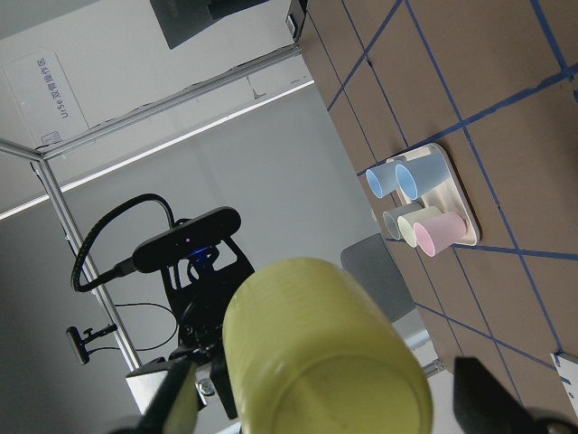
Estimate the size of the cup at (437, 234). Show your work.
Real size ≈ 10.1 cm
Opposite edges: (418, 241), (465, 225)
Size in pixels = √((465 - 418)² + (241 - 225)²) = 50 px
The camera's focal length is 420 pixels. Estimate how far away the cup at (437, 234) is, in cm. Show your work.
Distance from the camera = focal length · real size / size in pixels = 420 · 10.1 / 50 = 84.8 cm
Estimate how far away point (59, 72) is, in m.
2.693
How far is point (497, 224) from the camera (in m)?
0.748
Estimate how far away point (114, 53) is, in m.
2.701
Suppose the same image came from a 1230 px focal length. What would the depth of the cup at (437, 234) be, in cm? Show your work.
Distance from the camera = focal length · real size / size in pixels = 1230 · 10.1 / 50 = 248.5 cm
